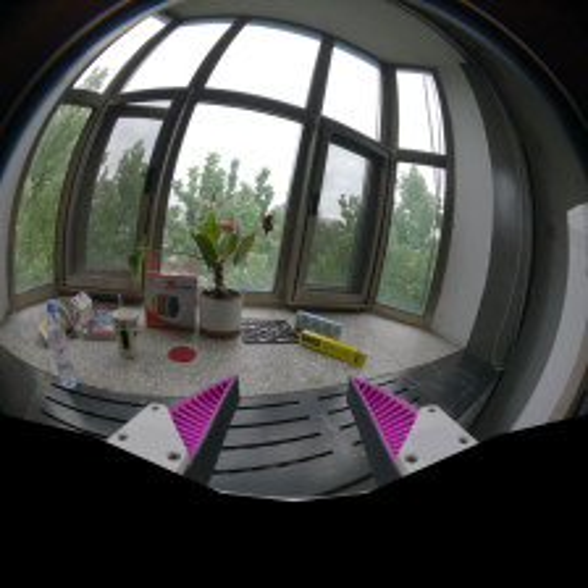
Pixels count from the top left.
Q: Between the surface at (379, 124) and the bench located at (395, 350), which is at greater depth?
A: The surface at (379, 124)
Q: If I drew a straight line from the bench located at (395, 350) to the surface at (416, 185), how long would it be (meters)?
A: 1.099 m
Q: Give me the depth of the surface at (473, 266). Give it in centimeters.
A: 101.3 cm
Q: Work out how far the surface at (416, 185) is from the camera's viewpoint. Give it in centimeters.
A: 125.7 cm
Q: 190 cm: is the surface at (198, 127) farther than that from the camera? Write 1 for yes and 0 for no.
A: 0
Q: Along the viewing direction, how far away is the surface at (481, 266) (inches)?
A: 37.9 in
